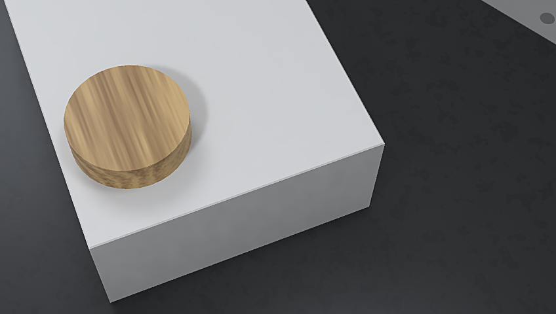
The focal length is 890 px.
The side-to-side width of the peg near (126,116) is 44 mm.
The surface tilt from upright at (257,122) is 90°.
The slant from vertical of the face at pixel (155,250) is 0°.
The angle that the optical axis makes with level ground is 60°.
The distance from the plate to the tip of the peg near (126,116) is 13 mm.
